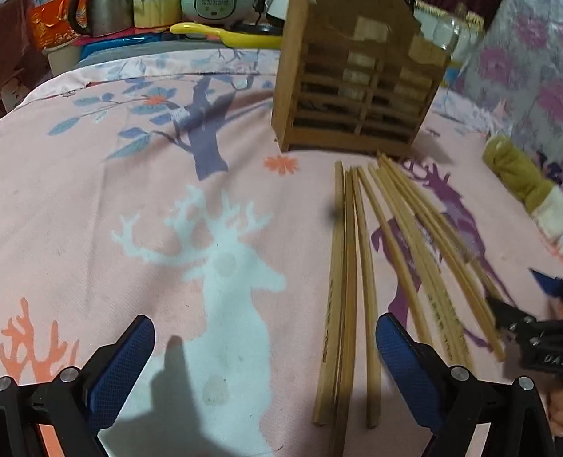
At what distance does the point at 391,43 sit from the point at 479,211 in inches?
7.62

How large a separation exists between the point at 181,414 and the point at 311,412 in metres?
0.061

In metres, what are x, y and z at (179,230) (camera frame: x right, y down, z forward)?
(-0.062, 0.001, 0.158)

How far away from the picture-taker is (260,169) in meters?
0.211

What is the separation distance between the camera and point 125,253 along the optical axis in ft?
0.461

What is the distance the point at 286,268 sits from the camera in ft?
0.517

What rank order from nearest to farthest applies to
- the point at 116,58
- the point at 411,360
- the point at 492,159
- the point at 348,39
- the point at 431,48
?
the point at 411,360 → the point at 348,39 → the point at 431,48 → the point at 492,159 → the point at 116,58

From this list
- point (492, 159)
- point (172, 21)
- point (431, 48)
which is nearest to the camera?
point (431, 48)

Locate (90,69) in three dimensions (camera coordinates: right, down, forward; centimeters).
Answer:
(-30.4, -26.5, 30.6)

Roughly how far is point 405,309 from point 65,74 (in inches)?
22.07

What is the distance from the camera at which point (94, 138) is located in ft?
0.668

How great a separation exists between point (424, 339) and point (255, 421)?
0.111 meters

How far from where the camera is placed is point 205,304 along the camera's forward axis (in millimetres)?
133

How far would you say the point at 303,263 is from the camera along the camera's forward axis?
0.162 m

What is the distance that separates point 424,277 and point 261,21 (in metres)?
0.846

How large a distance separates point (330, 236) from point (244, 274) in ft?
0.211

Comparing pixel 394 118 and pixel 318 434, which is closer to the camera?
pixel 318 434

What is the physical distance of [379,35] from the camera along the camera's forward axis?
17.2 cm

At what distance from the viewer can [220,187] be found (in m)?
0.188

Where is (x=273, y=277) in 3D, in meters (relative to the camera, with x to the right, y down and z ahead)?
(-0.005, 0.027, 0.152)

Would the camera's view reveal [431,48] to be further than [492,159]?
No

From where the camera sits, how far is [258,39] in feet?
1.476

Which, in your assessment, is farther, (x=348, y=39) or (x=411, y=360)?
(x=348, y=39)
